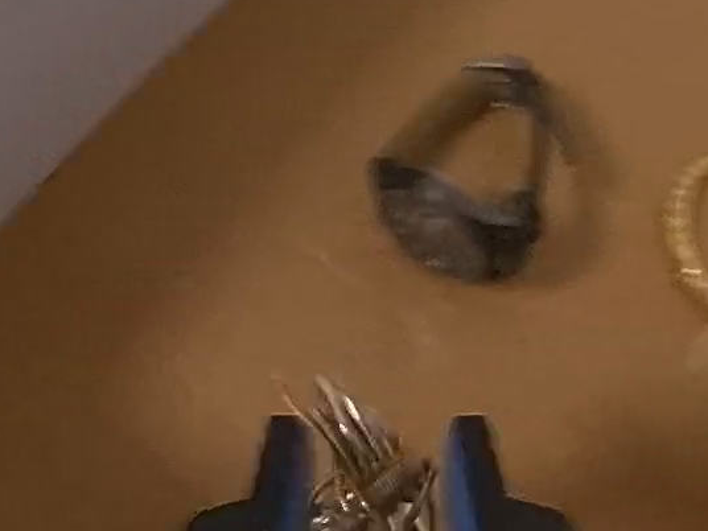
Is the watch less broad than 20 cm? -> yes
For horizontal centring in the photo, must the watch travel left or right? -> left
